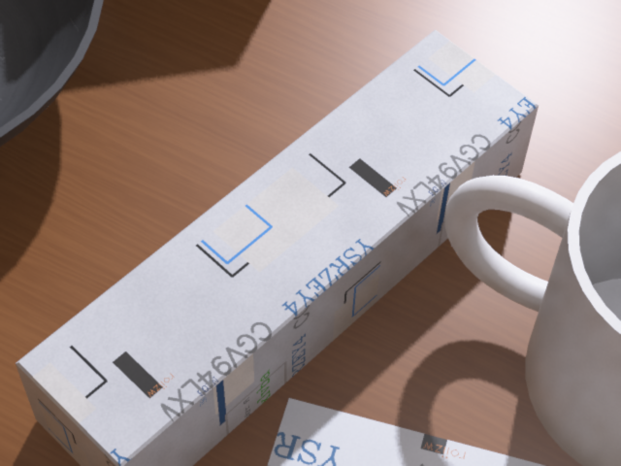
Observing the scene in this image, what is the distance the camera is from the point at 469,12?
1.678 feet

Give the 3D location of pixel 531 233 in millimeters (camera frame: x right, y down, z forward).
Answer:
(75, 0, 458)

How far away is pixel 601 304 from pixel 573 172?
0.126 meters

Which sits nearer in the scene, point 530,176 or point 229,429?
point 229,429

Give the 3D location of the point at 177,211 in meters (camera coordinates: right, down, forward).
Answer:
(-0.046, -0.007, 0.460)

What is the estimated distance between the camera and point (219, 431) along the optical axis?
40.8cm

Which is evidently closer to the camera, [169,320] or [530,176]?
[169,320]

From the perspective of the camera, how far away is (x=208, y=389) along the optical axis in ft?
1.250

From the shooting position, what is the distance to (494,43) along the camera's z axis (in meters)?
0.503

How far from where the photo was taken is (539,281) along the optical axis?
0.421m

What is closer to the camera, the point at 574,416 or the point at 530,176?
the point at 574,416

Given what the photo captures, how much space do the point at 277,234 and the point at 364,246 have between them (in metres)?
0.026

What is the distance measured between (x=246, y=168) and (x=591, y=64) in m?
0.135

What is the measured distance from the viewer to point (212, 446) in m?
0.412

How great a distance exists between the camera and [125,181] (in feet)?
1.531

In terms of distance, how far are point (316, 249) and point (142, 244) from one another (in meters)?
0.075

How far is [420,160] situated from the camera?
0.425m
